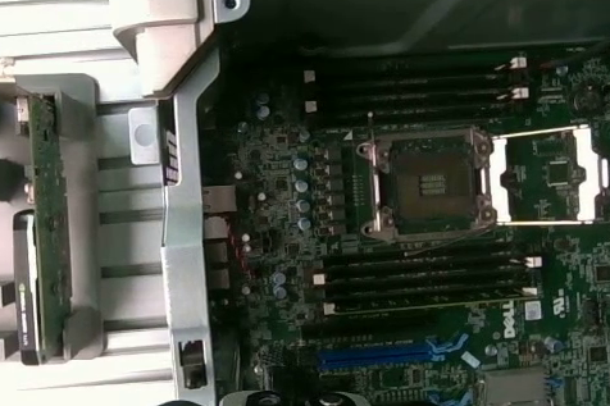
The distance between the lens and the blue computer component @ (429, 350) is 355 mm.
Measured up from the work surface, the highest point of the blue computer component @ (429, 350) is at 19 mm.
